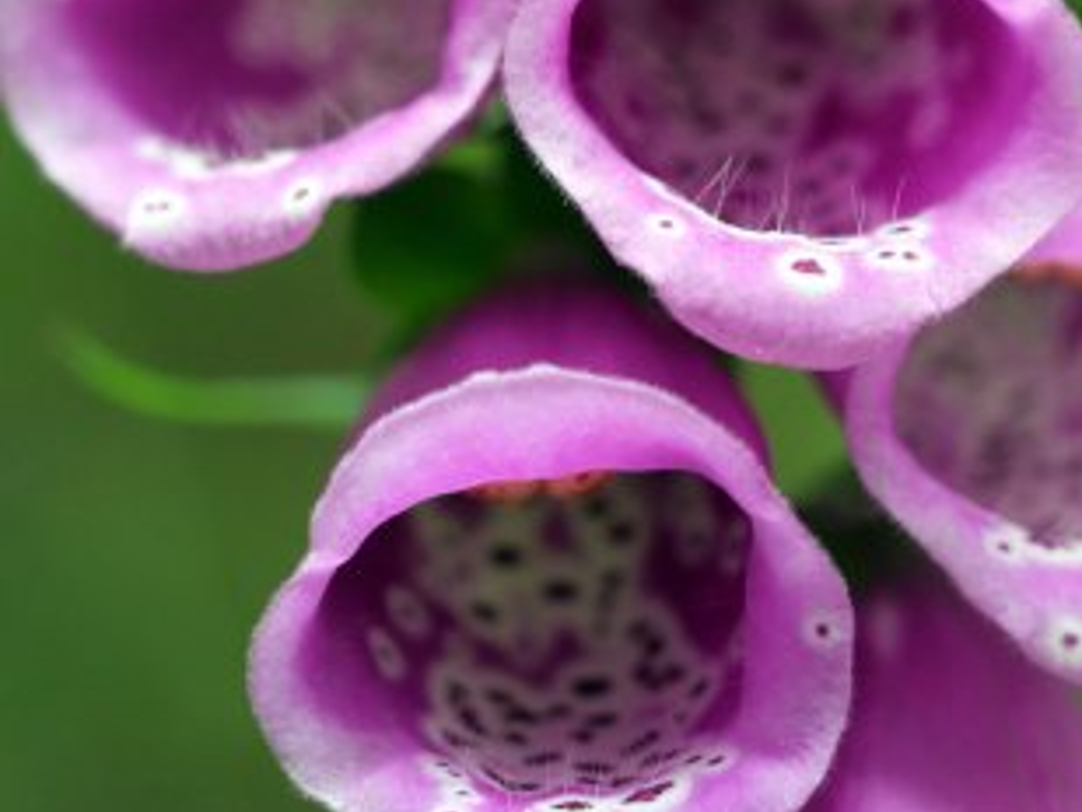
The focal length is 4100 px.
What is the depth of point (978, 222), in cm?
18.3
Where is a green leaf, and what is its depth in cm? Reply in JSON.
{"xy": [211, 393], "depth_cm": 22.0}
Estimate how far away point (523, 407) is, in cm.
17.7
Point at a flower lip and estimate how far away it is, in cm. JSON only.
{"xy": [562, 645], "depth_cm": 19.7}
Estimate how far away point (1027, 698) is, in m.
0.201
